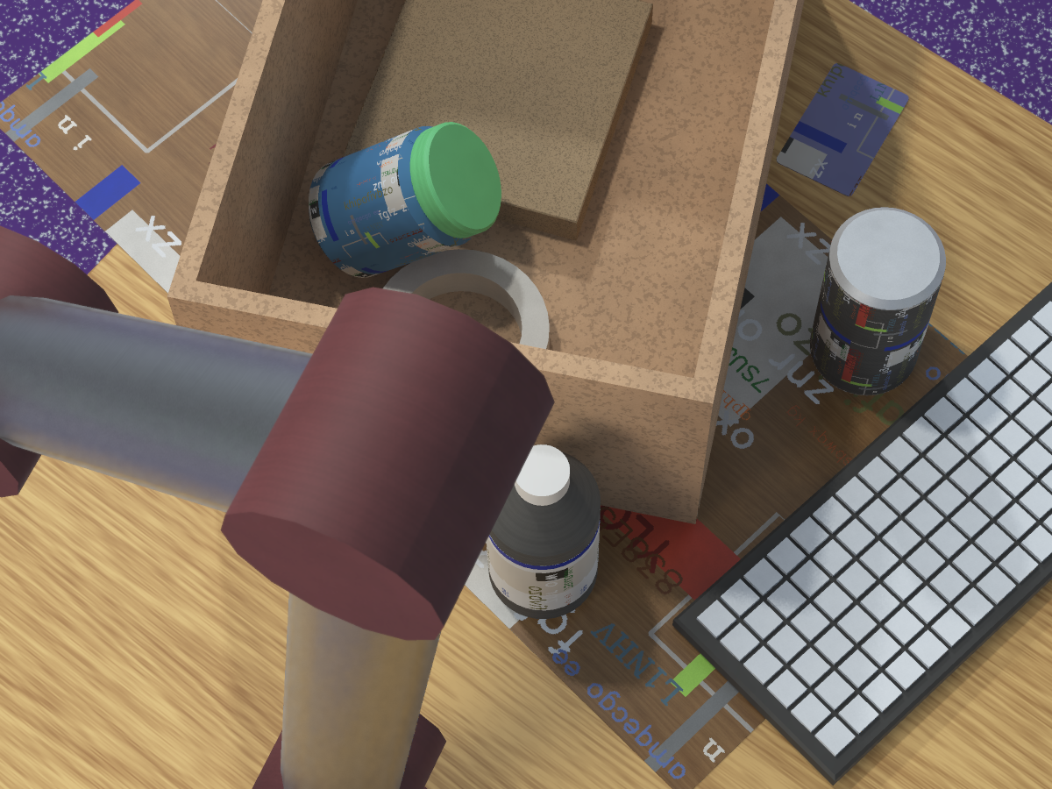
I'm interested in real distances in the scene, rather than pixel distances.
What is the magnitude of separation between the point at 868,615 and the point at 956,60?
1404mm

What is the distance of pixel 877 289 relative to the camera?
1.331m

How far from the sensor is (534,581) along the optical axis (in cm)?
132.4

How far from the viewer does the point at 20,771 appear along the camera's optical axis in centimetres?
134.5

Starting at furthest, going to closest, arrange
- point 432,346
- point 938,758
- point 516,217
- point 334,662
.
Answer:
point 516,217
point 938,758
point 334,662
point 432,346

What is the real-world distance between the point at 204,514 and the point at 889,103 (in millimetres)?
511

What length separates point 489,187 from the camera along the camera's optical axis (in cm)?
141.6

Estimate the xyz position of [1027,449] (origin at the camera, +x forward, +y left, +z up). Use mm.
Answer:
(1403, -297, -32)

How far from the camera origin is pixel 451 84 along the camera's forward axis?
1504 mm

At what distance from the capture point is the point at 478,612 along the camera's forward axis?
4.536 ft

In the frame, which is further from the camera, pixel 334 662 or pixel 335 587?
pixel 334 662

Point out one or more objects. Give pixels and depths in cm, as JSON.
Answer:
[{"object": "can", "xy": [876, 300], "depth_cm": 133.0}, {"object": "jar", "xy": [404, 199], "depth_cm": 138.4}]

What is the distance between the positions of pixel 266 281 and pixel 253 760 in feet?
0.977

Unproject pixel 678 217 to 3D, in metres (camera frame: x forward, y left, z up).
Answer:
(1.489, -0.096, 0.111)

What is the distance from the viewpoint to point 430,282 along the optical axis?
1.448 metres

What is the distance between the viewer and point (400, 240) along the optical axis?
1.403 metres

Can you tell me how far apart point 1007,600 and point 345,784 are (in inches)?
19.18

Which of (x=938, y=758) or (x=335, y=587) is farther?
(x=938, y=758)
